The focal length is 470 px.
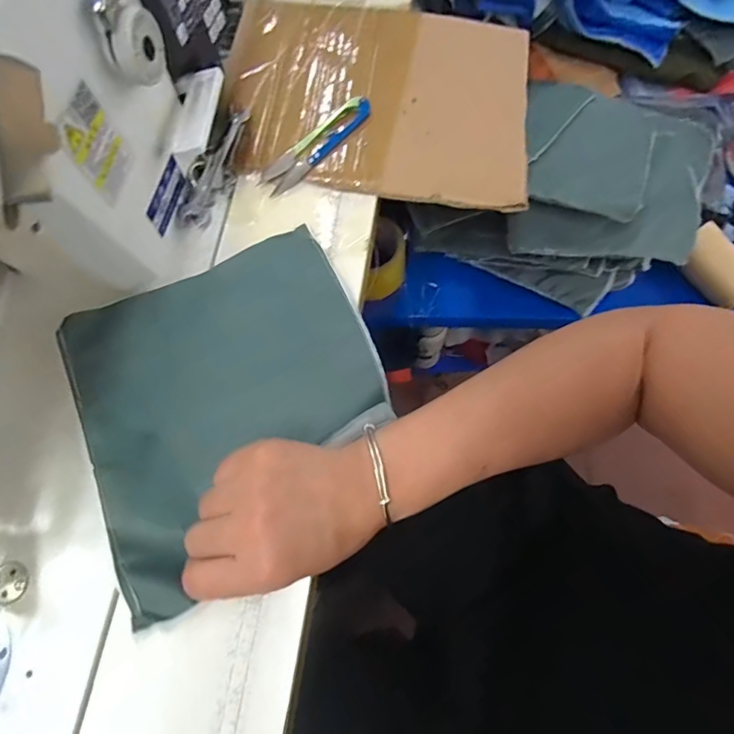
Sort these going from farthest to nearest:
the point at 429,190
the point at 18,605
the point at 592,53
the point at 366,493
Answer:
the point at 592,53
the point at 429,190
the point at 18,605
the point at 366,493

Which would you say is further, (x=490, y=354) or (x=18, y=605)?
(x=490, y=354)

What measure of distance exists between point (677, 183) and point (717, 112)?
0.244m

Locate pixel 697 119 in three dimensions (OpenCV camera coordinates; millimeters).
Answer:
(453, -339, 645)

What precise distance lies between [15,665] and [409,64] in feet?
1.798

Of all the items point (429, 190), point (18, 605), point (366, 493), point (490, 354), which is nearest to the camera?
point (366, 493)

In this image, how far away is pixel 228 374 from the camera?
0.346m

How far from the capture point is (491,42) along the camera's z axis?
44.2cm

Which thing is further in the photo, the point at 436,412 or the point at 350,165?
the point at 350,165

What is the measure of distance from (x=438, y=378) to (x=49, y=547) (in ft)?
2.814

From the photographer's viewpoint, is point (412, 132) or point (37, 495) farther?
point (412, 132)

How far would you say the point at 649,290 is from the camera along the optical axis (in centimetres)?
58.8

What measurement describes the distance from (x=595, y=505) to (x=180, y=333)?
424 millimetres

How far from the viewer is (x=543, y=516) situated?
1.599 feet

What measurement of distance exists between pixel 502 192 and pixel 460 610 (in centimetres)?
41.2

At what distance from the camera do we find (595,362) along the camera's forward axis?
287mm

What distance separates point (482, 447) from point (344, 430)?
3.51 inches

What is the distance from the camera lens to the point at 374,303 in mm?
610

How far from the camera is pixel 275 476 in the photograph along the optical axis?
0.250 meters

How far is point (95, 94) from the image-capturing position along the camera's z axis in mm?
275

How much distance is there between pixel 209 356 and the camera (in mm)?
347

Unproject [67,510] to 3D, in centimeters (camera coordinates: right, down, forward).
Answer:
(-20.7, 9.9, 32.6)

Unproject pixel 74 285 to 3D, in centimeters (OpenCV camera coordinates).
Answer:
(-23.7, -6.6, 38.1)
